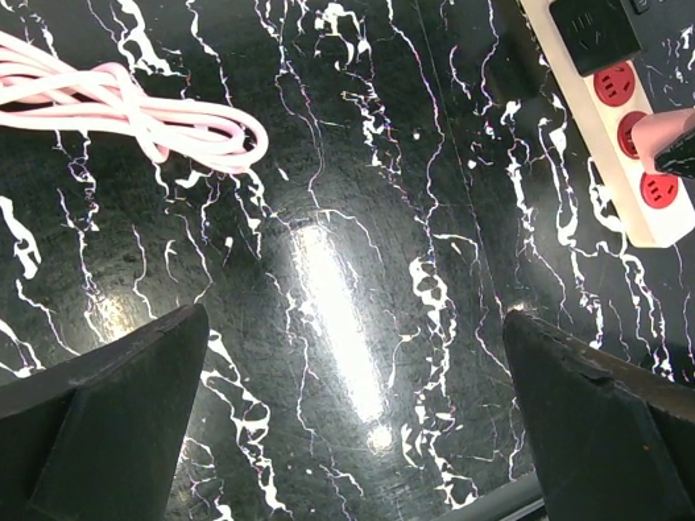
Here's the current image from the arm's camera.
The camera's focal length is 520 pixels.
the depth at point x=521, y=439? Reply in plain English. The estimated depth of point x=521, y=439 from the camera is 41.5 centimetres.
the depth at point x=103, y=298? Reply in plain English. The estimated depth of point x=103, y=298 from the camera is 33.4 centimetres.
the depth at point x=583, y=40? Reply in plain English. The estimated depth of point x=583, y=40 from the camera is 34.6 centimetres.
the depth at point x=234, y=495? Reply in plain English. The estimated depth of point x=234, y=495 from the camera is 36.2 centimetres.
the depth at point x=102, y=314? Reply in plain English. The estimated depth of point x=102, y=314 from the camera is 33.4 centimetres.
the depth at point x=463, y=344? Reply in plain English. The estimated depth of point x=463, y=344 from the camera is 39.7 centimetres.
